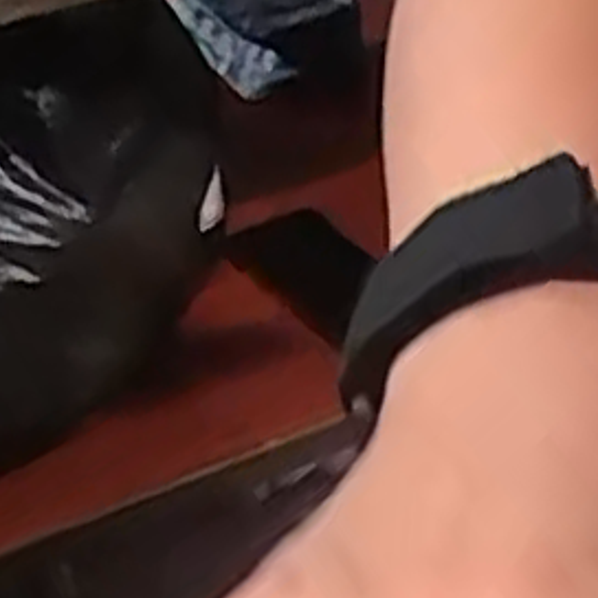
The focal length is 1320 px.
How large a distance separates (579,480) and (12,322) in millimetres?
562

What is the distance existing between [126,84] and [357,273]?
1.196 feet

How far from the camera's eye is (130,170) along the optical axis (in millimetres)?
725

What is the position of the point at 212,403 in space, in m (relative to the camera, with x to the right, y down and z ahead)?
(-0.053, 0.063, 0.807)

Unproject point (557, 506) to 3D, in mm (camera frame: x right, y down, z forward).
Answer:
(34, 27, 179)

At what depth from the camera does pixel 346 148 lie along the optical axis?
3.365 feet

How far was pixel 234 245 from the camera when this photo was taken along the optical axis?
98.0cm

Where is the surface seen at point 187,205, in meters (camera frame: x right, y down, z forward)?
(-0.066, -0.055, 0.779)

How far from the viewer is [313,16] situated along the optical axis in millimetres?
1100

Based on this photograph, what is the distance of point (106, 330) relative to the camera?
76.0 centimetres

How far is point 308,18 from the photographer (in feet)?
3.606

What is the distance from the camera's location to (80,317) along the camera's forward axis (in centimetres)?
74.0

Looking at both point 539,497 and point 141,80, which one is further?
point 141,80

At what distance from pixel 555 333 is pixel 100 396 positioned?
0.592 m

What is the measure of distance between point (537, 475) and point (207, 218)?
62.6cm

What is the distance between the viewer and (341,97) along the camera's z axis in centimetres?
109.9

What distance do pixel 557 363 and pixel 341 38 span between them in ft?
3.066

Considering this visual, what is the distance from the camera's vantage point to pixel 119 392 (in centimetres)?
78.5

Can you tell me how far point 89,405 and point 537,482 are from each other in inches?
24.12
